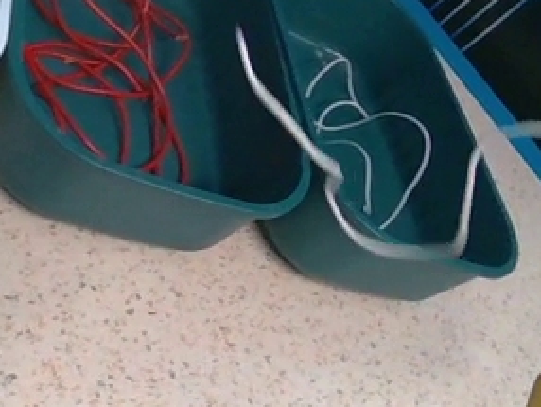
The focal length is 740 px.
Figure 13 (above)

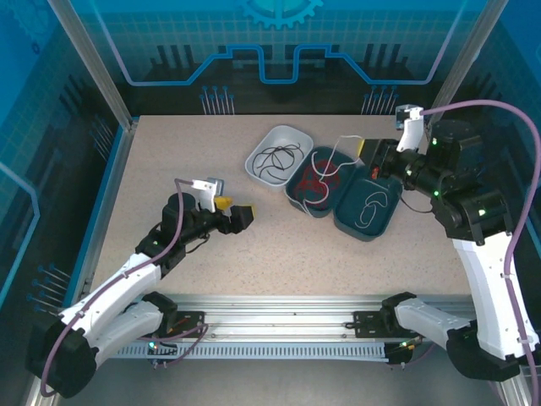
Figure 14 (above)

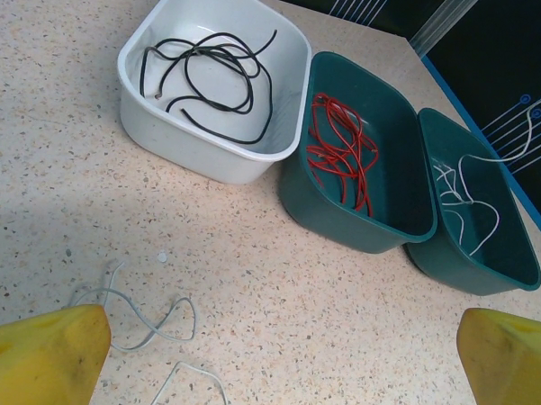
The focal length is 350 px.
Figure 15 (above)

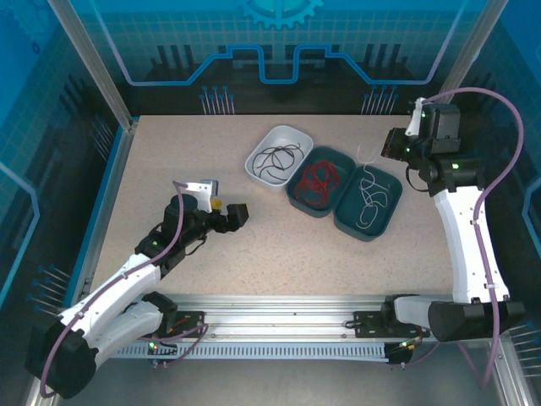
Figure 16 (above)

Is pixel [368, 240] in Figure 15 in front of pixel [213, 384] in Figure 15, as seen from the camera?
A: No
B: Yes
A
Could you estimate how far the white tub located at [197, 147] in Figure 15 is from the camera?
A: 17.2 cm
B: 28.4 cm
B
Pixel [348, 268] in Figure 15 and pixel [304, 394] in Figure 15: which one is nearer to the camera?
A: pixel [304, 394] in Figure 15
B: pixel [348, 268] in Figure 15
A
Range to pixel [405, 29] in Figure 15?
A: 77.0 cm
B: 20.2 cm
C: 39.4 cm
A
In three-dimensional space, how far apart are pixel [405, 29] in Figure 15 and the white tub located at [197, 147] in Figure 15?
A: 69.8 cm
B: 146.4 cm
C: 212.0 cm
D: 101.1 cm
A
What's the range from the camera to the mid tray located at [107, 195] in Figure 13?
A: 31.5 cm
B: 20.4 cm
A
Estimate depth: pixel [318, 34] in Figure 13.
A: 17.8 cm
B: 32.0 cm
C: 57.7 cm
C
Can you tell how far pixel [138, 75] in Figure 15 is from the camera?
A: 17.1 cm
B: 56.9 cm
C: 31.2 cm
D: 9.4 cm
C
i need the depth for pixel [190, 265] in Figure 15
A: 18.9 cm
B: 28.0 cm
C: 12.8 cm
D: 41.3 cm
B
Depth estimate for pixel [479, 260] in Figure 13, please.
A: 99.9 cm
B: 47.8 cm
B
